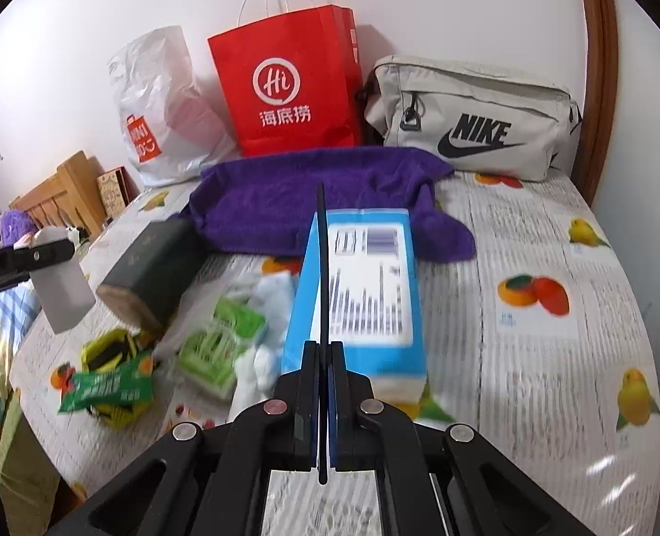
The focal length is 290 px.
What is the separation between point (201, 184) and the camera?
424mm

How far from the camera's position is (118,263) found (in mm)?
267

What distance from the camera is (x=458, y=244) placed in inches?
11.11

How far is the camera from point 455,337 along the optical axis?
22.3 cm

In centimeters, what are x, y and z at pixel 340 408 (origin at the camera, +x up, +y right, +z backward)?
(-4.1, 0.3, -7.8)

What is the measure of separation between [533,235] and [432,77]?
0.268 m

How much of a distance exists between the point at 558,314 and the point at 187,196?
0.586m

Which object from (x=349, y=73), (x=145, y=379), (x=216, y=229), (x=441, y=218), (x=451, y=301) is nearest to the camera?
(x=145, y=379)

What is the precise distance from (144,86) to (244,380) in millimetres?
521

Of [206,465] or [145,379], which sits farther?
[145,379]

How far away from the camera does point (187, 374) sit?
19.6cm

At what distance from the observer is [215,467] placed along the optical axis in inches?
2.40

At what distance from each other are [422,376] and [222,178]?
0.441 m

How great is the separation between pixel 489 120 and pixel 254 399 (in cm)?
45.3

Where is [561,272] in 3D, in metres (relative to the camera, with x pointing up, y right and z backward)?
(-0.003, 0.258, -0.246)

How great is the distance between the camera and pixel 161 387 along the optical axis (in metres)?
0.219

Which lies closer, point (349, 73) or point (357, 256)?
point (357, 256)

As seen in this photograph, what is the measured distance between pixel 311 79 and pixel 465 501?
1.615 ft

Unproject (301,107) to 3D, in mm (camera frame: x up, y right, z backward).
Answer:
(266, -45, -426)

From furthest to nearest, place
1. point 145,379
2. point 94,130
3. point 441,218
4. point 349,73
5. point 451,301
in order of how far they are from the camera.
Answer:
point 94,130 > point 349,73 > point 441,218 > point 451,301 > point 145,379

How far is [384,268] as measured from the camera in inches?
8.23

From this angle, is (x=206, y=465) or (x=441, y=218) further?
(x=441, y=218)

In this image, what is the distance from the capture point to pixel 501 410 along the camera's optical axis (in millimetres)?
170
